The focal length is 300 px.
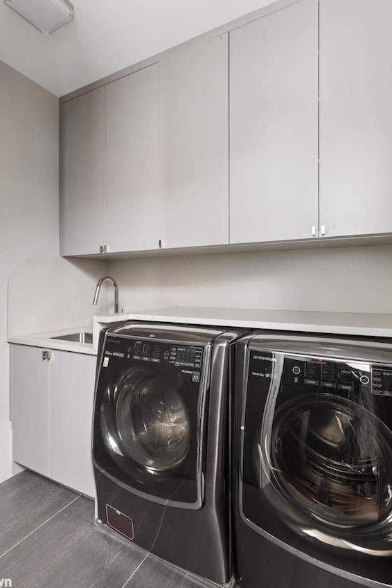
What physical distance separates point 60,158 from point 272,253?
1.68 m

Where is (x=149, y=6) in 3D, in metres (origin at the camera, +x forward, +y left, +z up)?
(1.40, 0.23, 1.39)

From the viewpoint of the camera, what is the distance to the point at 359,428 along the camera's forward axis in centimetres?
94

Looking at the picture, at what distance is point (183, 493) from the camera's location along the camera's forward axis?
1.15m

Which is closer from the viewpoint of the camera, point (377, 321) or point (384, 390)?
point (384, 390)

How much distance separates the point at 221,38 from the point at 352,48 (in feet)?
2.19

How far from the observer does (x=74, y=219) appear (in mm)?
2109

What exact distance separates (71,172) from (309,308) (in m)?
1.85

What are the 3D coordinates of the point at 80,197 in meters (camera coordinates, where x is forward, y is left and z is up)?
(2.07, 0.80, 0.67)

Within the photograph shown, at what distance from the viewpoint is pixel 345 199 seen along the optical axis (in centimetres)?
128

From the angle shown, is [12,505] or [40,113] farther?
[40,113]

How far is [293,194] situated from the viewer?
1.39 m

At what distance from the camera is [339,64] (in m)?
1.25

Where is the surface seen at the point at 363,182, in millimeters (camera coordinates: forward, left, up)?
(1246, -706, 472)

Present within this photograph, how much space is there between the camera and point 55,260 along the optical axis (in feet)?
7.23

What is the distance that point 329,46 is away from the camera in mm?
1269

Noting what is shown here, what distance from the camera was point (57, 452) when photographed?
5.62 ft

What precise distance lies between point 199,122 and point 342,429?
5.10 feet

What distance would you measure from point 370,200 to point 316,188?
23 centimetres

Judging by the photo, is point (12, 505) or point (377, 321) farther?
point (12, 505)

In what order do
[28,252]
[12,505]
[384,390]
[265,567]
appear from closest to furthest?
[384,390] → [265,567] → [12,505] → [28,252]

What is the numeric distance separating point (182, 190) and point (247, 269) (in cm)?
66

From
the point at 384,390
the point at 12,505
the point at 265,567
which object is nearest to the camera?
the point at 384,390
